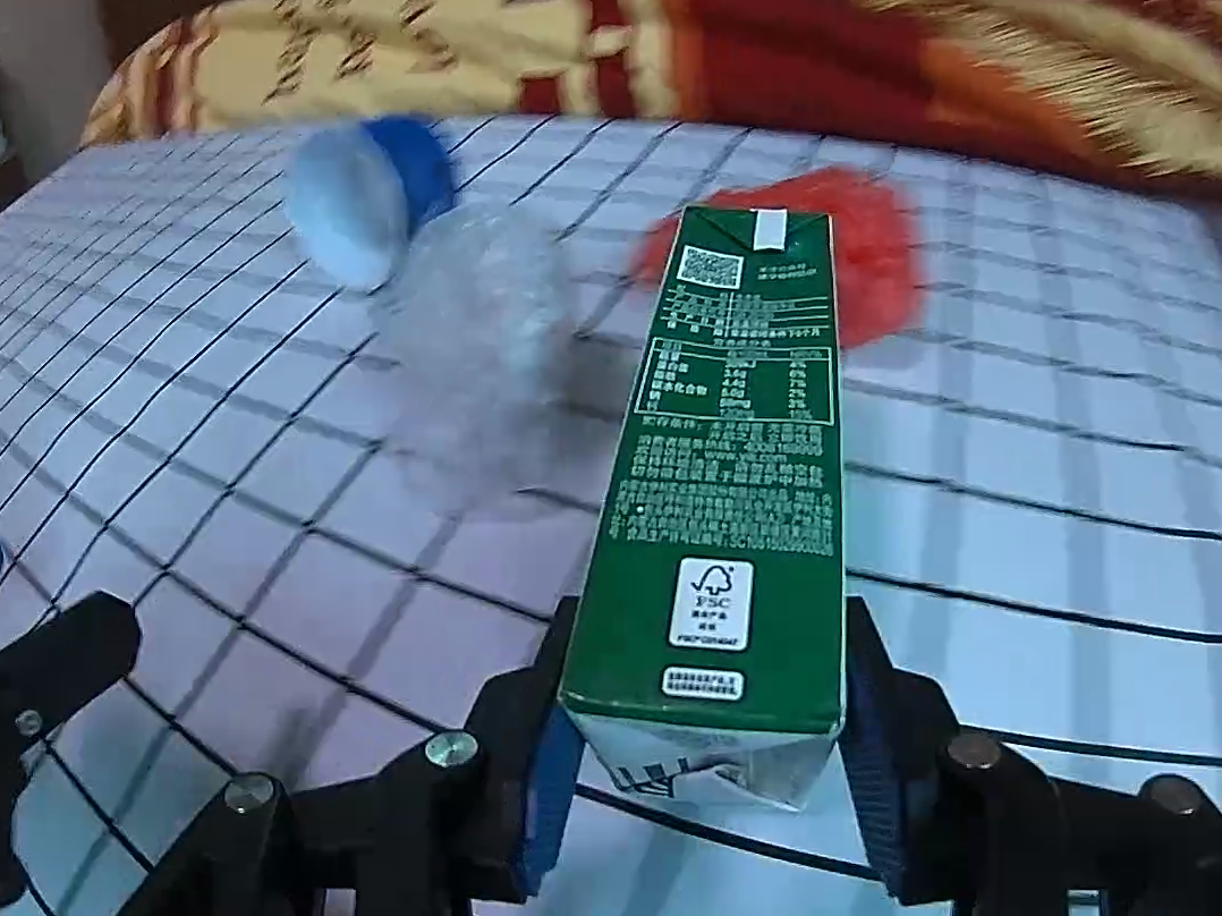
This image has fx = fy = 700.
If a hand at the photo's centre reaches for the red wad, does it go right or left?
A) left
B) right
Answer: B) right
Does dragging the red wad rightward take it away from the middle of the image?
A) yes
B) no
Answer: A) yes
